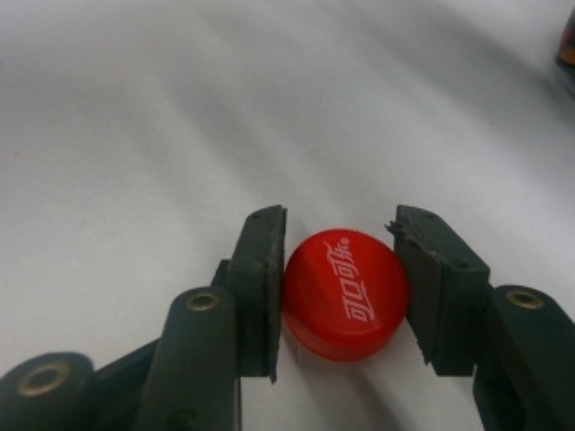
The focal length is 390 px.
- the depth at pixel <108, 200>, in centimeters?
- 13.0 cm
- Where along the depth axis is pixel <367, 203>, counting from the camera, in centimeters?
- 12.3 cm
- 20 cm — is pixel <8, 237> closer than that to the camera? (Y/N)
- Y
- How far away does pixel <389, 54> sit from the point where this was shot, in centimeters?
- 15.3 cm
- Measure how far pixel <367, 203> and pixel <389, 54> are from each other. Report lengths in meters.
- 0.069 m
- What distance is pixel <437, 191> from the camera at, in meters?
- 0.123 m
